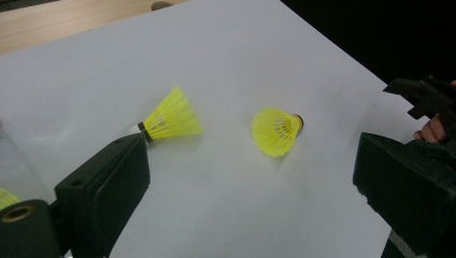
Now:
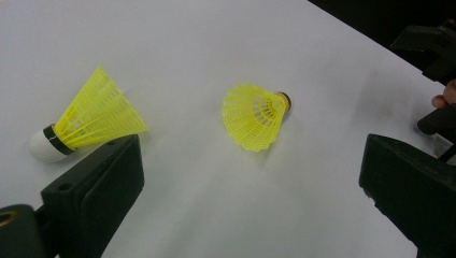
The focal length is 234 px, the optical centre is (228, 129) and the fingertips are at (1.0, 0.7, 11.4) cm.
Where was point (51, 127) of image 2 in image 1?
[142, 123]
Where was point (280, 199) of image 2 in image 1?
[288, 194]
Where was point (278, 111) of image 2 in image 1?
[293, 128]
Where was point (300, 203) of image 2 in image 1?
[303, 199]
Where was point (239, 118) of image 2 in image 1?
[263, 131]
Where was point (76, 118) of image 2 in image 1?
[160, 120]
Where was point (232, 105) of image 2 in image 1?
[260, 121]
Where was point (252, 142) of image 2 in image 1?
[271, 149]
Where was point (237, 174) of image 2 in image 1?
[259, 172]
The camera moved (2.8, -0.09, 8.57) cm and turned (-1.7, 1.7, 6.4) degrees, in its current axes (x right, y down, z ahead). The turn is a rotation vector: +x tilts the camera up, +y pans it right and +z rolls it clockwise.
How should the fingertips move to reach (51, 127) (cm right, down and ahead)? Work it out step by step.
Same point in image 1: (142, 123)
Lens distortion: small
Corrected for the turn = (142, 123) rotated by (1.7, -1.7, -6.4) degrees = (133, 126)
Disparity in x = 133 - 51 = 82 px
Pixels from centre = 133 - 228 = -95 px
Depth = (focal length · move right - pixels from centre · move ahead) / disparity = (234 · 2.8 - (-95) · 8.57) / 82 = (655.2 - (-814.15)) / 82 = 1469.35 / 82 = 17.9 cm
Right of the camera ≈ -13.7 cm
Down from the camera ≈ -0.1 cm
Offset = (right, down, depth) - fingertips = (-13.7, -0.1, 17.9) - (1.0, 0.7, 11.4) = (-14.7, -0.8, 6.5) cm
Would the fingertips close on that exact spot? no
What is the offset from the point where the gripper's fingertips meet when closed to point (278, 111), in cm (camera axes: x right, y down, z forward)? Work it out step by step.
Same point in image 1: (293, 128)
Lens distortion: small
Corrected for the turn = (293, 128) rotated by (1.7, -1.7, -6.4) degrees = (285, 114)
Disparity in x = 285 - 278 = 7 px, too small to triangulate
Estimated depth ≈ 23.3 cm
Right of the camera = (x - centre x) · depth / focal length = (278 - 228) · 23.3 / 234 = 5.0 cm
Down from the camera = (y - centre y) · depth / focal length = (111 - 129) · 23.3 / 234 = -1.8 cm
Offset = (right, down, depth) - fingertips = (5.0, -1.8, 23.3) - (1.0, 0.7, 11.4) = (4.0, -2.5, 11.9) cm
Would the fingertips close on that exact spot? no
